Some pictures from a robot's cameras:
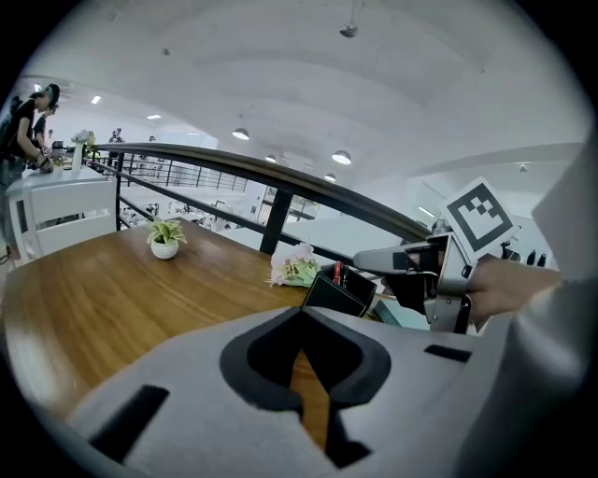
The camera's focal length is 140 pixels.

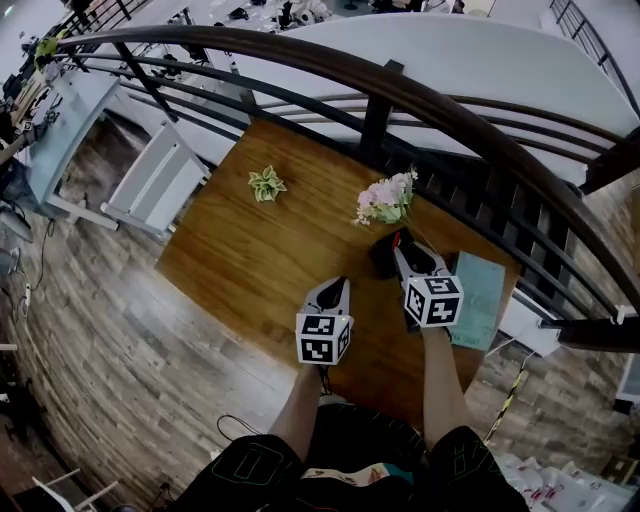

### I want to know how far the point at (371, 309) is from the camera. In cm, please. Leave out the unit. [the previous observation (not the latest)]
35.0

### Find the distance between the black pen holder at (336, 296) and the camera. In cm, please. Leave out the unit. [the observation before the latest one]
18.6

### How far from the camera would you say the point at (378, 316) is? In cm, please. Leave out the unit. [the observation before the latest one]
33.0

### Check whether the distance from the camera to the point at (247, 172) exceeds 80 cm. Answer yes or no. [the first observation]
no

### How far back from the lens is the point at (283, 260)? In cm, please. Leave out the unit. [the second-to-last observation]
31.2

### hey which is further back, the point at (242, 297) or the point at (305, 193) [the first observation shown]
point at (305, 193)

